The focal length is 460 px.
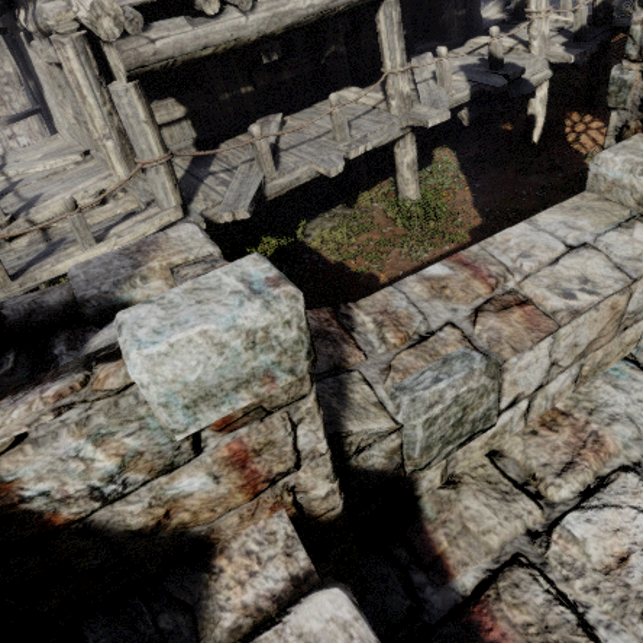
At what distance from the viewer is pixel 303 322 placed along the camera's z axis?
1.25m

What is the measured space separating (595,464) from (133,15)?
21.9 ft

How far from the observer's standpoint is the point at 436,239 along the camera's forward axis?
8.85 meters

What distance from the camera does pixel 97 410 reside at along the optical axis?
3.63 feet

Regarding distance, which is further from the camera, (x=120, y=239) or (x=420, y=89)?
(x=420, y=89)

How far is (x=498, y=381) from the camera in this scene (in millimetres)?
2599

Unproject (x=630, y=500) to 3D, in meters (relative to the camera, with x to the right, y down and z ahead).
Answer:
(1.78, 1.03, 2.71)

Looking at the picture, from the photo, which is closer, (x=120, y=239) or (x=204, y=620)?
(x=204, y=620)

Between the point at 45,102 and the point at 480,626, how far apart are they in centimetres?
1533

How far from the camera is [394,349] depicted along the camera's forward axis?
104 inches

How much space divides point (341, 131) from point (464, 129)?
6.54m

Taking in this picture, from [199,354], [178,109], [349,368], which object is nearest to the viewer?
[199,354]

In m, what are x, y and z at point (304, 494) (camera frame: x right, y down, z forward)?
(-0.06, 0.64, 1.73)

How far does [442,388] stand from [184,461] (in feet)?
4.91

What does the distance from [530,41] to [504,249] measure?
9.50m

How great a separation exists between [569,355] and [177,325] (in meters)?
2.66

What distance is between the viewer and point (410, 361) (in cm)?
260

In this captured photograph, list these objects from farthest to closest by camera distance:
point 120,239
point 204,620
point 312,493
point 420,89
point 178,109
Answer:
point 420,89, point 178,109, point 120,239, point 312,493, point 204,620

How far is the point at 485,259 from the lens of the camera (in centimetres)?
302

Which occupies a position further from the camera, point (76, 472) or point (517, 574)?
point (517, 574)

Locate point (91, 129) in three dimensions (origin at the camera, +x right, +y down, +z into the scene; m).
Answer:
(-4.05, -3.39, 8.06)

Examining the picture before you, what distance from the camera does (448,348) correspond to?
8.66 feet

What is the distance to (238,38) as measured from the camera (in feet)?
20.8
